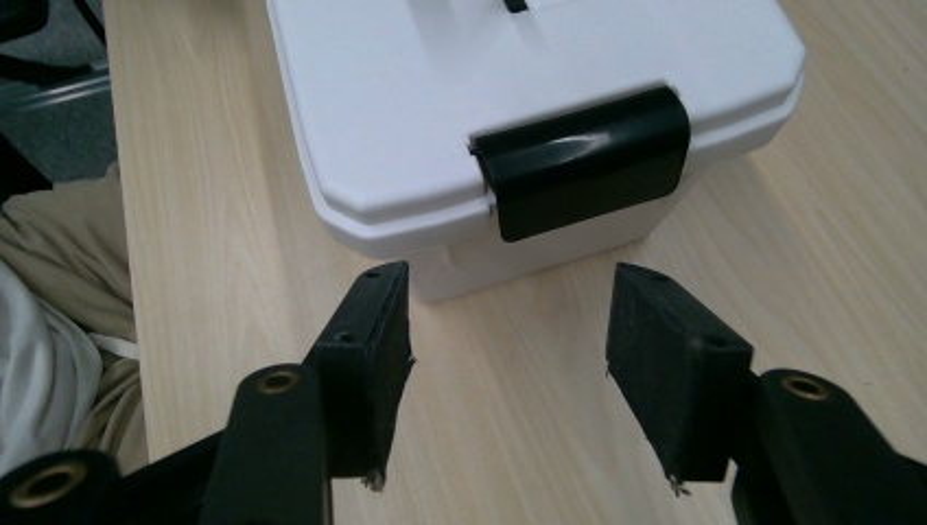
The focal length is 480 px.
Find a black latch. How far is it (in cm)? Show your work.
Pixel: (587, 162)
Edge pixels: (493, 189), (689, 133)
Span in the image = √((689 - 493)² + (189 - 133)²) = 204 px
Physical span ≈ 6.5 cm
Depth = focal length × physical span / span in the image = 480 × 6.5 / 204 = 15.3 cm
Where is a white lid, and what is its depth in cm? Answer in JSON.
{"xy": [416, 73], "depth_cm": 16.3}
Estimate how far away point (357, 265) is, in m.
0.30
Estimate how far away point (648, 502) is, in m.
0.25
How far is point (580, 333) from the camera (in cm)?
27.7
